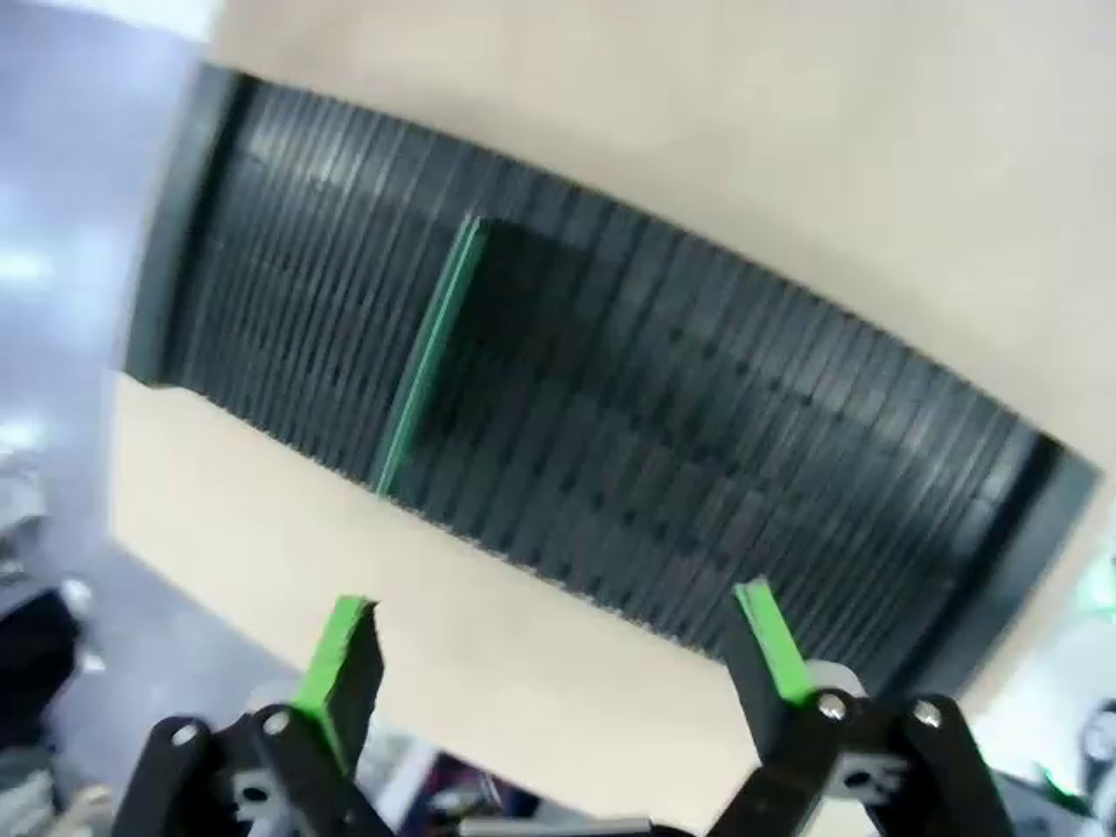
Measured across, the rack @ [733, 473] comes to 172 mm.
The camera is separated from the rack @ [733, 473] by 272 mm.
